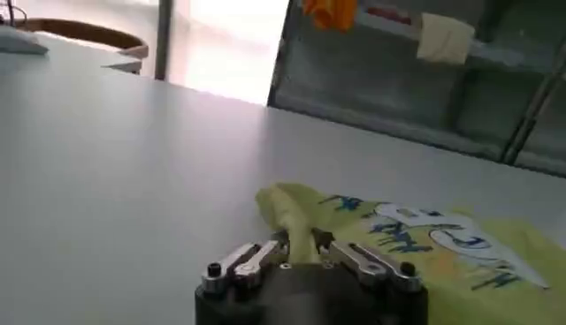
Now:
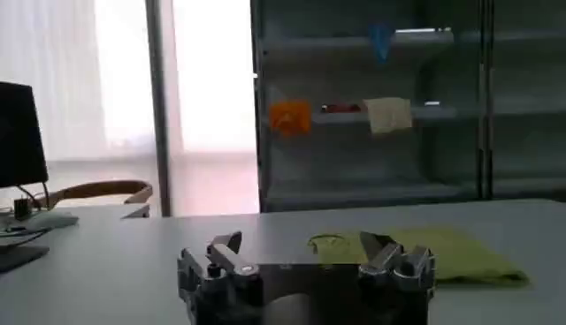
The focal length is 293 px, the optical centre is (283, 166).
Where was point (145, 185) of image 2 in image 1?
[140, 43]
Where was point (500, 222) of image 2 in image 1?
[551, 199]
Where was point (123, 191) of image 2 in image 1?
[113, 43]
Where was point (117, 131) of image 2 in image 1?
out of view
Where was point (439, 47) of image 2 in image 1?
out of view
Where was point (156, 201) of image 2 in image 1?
[151, 66]
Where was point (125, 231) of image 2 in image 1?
[105, 83]
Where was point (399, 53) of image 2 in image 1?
out of view
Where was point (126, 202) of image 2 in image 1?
[115, 52]
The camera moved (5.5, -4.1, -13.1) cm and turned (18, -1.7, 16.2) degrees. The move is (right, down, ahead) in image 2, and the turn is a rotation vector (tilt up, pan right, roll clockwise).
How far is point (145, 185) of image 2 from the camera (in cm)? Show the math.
Match in image 1: (140, 43)
Lens distortion: small
Without the rotation = (140, 43) rotated by (-18, 1.7, -16.2) degrees = (144, 181)
Shift in y = 181 − 185 = -4 px, too small to triangulate
Estimated depth ≈ 177.4 cm
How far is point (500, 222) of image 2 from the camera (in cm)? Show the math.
Match in image 1: (551, 199)
Lens distortion: small
Without the rotation = (551, 199) rotated by (-18, 1.7, -16.2) degrees = (592, 213)
Shift in x = 592 − 500 = 92 px
Pixels from centre = 592 − 283 = 309 px
Depth = (focal length × move right − pixels from centre × move ahead) ÷ shift = (293 × 5.5 − 309 × (-13.1)) ÷ 92 = (1611.5 − (-4047.9)) ÷ 92 = 5659.4 ÷ 92 = 61.5 cm
